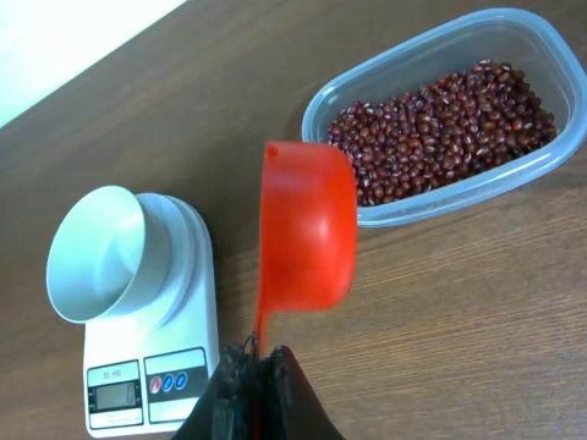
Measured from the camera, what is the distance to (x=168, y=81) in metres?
0.50

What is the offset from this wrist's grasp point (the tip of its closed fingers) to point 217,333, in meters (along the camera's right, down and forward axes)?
(-0.059, 0.063, 0.243)

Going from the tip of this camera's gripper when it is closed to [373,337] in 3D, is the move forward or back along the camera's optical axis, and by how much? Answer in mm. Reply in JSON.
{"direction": "forward", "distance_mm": 201}

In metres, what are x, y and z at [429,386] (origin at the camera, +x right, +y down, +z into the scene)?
(0.091, 0.112, 0.271)

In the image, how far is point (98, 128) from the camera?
53.1 centimetres

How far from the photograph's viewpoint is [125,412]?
345mm

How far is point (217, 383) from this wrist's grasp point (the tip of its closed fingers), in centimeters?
2.5

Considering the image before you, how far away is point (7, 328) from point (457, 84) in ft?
1.86

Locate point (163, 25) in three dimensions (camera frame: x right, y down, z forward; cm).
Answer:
(-18.3, -27.5, 54.4)

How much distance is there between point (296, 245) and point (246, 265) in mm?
273

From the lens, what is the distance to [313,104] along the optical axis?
0.957 ft

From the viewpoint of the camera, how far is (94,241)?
0.38 m

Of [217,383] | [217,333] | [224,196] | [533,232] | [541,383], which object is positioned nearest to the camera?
[217,383]

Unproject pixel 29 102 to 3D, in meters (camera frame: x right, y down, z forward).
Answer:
(-0.442, -0.198, 0.632)

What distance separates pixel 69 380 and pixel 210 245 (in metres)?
0.22

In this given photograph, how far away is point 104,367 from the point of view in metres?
0.36

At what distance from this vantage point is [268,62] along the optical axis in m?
0.43

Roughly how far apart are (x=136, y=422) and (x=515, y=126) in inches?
14.73

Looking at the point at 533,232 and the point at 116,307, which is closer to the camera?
the point at 533,232

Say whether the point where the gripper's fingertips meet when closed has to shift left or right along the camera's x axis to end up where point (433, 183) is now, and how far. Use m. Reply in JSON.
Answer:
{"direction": "right", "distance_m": 0.097}

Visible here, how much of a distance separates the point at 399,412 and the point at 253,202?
213mm

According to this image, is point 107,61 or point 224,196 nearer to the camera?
point 224,196

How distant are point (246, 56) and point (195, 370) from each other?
33.8cm

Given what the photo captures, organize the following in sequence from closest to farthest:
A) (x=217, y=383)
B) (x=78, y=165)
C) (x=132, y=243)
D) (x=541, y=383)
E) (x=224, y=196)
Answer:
(x=217, y=383)
(x=541, y=383)
(x=132, y=243)
(x=224, y=196)
(x=78, y=165)

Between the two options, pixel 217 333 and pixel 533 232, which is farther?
pixel 217 333

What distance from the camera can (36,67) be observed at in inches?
22.78

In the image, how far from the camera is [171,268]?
0.34m
